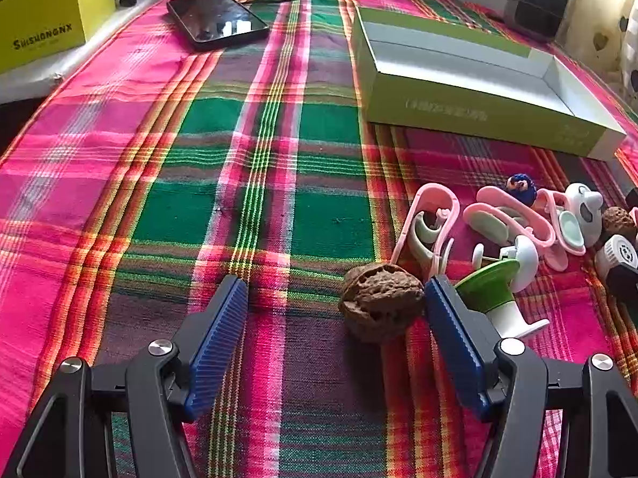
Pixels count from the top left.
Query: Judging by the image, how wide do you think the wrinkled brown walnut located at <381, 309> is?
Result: About 1.2 inches
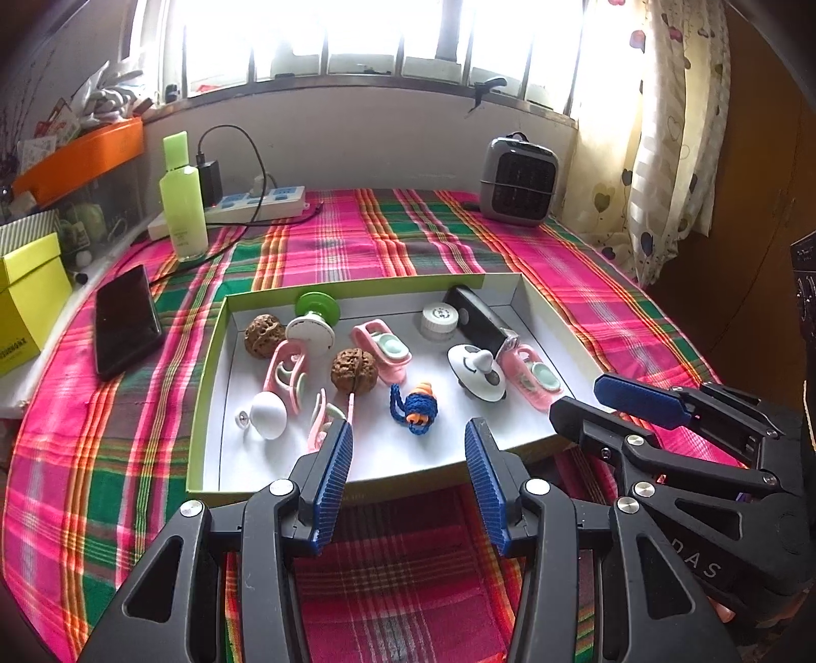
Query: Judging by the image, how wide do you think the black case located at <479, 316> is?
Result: About 1.1 inches
